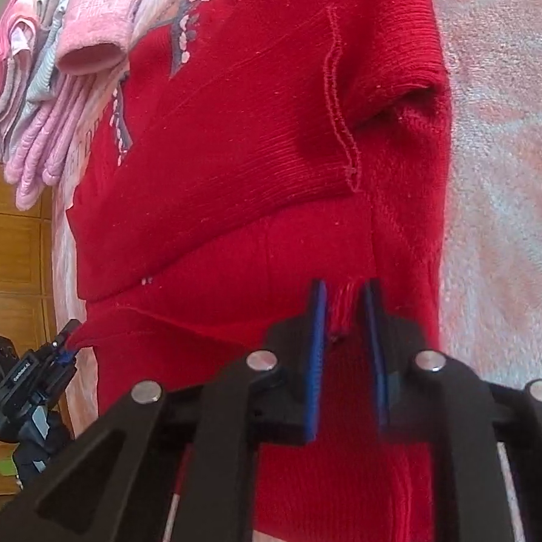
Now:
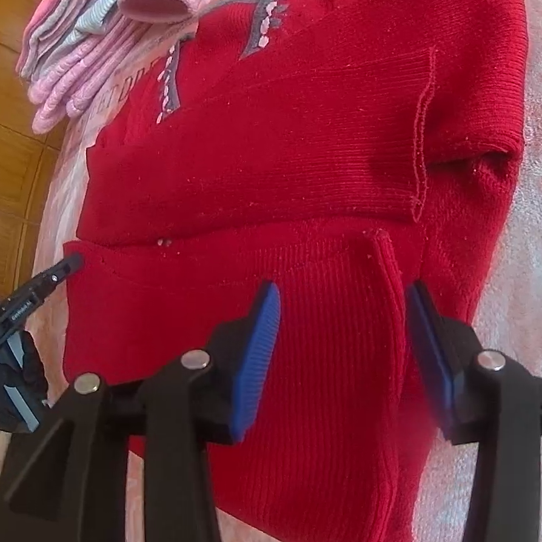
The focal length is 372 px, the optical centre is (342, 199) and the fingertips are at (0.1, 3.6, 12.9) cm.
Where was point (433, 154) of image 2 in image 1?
[353, 115]
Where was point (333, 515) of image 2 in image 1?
[355, 518]
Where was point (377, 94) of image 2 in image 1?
[288, 72]
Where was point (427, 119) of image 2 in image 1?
[338, 80]
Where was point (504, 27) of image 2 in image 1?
out of view
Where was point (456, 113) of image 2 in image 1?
[365, 63]
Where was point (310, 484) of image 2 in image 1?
[324, 487]
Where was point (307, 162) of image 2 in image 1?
[241, 161]
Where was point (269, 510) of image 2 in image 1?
[294, 515]
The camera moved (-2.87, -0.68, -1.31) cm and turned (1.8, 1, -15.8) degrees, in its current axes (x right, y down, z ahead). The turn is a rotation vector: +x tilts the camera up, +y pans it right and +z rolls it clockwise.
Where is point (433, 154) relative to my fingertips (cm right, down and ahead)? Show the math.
Same point in image 1: (353, 115)
Lens distortion: small
Without the rotation = (353, 115) rotated by (-1.8, -1, 15.8) degrees = (367, 132)
Disparity in x = 367 − 433 = -66 px
Pixels from centre = 367 − 342 = 25 px
Depth = (focal length × move right − pixels from centre × move ahead) ÷ disparity = (372 × (-2.87) − 25 × (-1.31)) ÷ (-66) = (-1067.64 − (-32.75)) ÷ (-66) = -1034.89 ÷ (-66) = 15.7 cm
Right of the camera = (x − centre x) × depth ÷ focal length = (433 − 342) × 15.7 ÷ 372 = 3.8 cm
Down from the camera = (y − centre y) × depth ÷ focal length = (154 − 199) × 15.7 ÷ 372 = -1.9 cm
Offset = (right, down, depth) − fingertips = (3.8, -1.9, 15.7) − (0.1, 3.6, 12.9) = (3.7, -5.5, 2.8) cm
If I closed now, would that point be between the fingertips? no
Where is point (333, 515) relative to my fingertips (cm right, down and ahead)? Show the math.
Same point in image 1: (355, 518)
Lens distortion: too large to triangulate
Depth by eye ≈ 11.6 cm
Right of the camera ≈ -0.4 cm
Down from the camera ≈ 13.5 cm
Offset = (right, down, depth) − fingertips = (-0.4, 13.5, 11.6) − (0.1, 3.6, 12.9) = (-0.5, 9.9, -1.3) cm
If I closed now, would that point be between the fingertips? no
